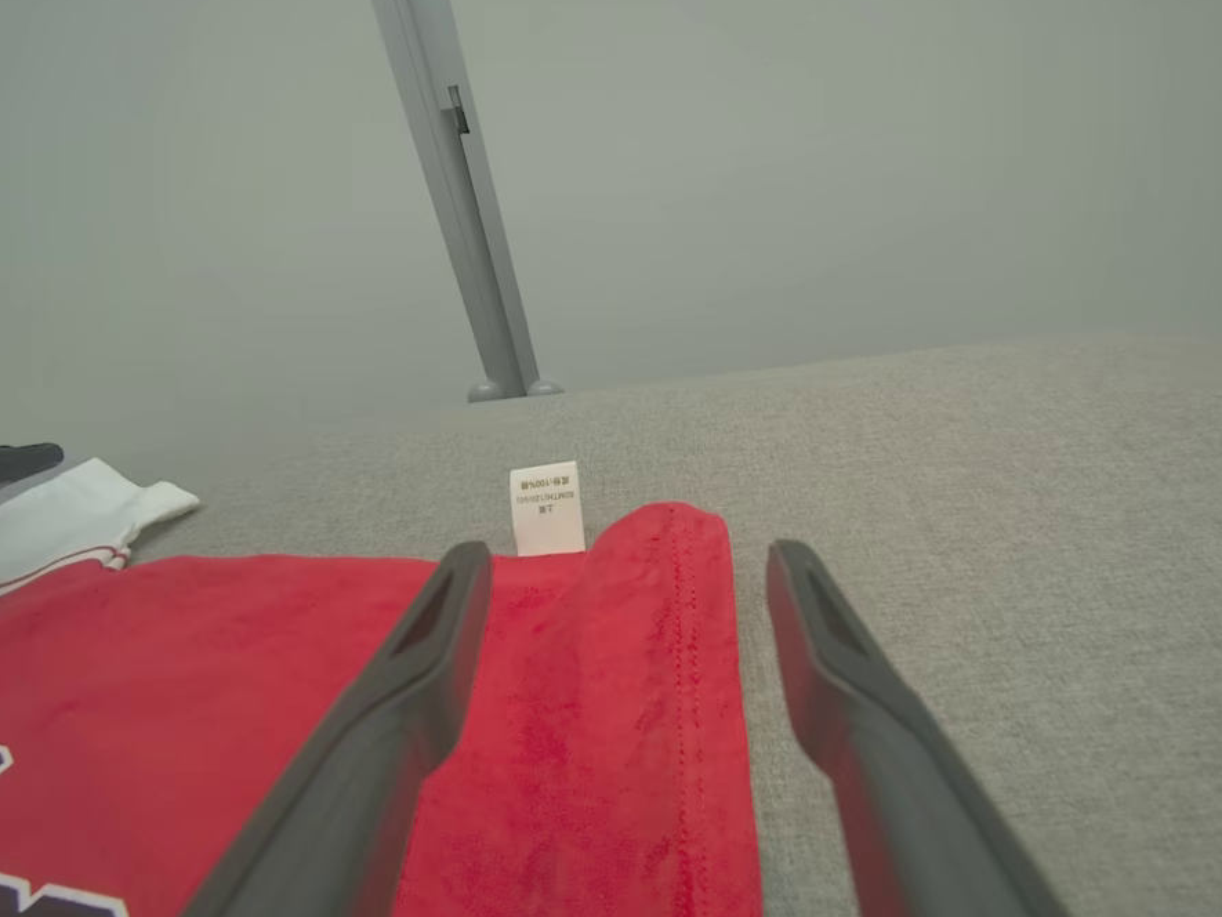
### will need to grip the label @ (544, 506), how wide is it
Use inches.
1.0 in.

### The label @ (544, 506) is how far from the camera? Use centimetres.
23.8 cm.

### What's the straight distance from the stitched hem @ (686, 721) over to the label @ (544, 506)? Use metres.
0.096 m.

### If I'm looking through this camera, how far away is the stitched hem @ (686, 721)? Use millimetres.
172 mm.

